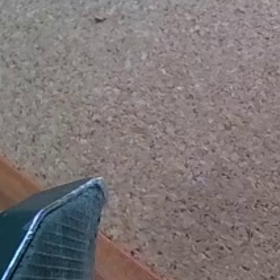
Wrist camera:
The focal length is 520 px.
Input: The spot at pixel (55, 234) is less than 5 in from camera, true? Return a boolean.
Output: True
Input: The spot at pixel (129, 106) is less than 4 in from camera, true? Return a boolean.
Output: False
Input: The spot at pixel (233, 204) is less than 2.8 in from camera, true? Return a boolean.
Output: False
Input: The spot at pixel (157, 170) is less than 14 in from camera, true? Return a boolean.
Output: True
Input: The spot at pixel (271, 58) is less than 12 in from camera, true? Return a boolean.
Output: True
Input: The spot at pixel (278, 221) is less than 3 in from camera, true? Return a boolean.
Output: False
